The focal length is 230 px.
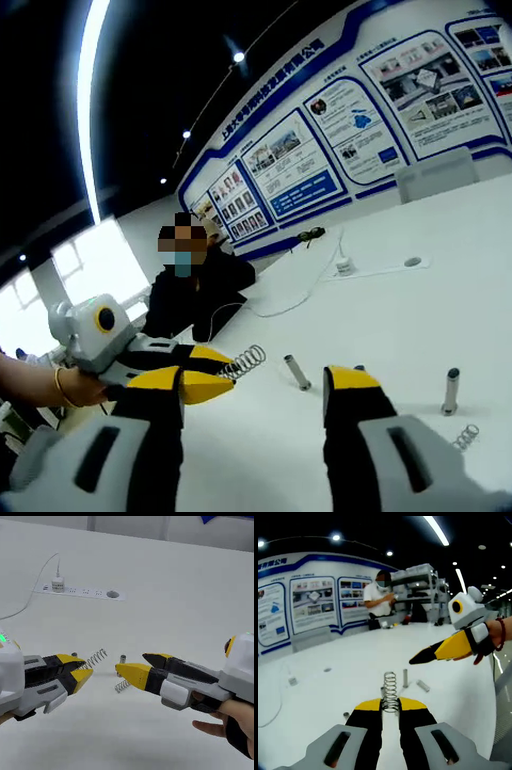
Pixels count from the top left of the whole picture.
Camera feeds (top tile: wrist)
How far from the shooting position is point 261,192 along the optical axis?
119.21 inches

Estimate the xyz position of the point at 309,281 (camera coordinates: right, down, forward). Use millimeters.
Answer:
(151, 70, 616)

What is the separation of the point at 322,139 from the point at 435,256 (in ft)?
6.87

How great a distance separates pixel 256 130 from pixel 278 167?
1.899 ft

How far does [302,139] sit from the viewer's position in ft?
7.20

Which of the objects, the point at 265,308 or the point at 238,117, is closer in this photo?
the point at 265,308

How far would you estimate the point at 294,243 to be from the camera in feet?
10.11

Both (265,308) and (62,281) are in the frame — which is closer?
(265,308)

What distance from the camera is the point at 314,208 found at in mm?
2565

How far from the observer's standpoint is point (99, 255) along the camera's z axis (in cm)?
379.7

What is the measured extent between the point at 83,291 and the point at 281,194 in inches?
161.80

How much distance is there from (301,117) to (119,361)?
2537 millimetres

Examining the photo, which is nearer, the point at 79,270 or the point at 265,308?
the point at 265,308

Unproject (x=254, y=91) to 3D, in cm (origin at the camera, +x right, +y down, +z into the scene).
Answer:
(-1.6, -203.0, 221.8)

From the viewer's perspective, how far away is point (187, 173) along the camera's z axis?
4087 mm

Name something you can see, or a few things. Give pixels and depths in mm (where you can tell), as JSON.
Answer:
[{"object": "leaning pin", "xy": [296, 372], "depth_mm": 250}, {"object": "upright pin", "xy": [452, 392]}, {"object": "loose spring", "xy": [464, 435]}]

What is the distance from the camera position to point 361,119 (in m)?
1.64

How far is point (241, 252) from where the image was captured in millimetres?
4095
